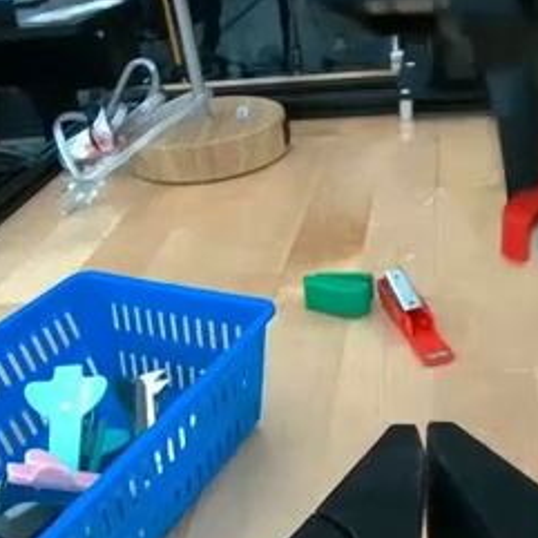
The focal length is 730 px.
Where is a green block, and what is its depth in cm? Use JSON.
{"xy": [335, 289], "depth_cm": 40.1}
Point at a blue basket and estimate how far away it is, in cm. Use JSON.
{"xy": [123, 324], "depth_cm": 34.8}
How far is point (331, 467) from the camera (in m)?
0.30
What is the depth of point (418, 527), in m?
0.07
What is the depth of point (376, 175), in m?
0.58
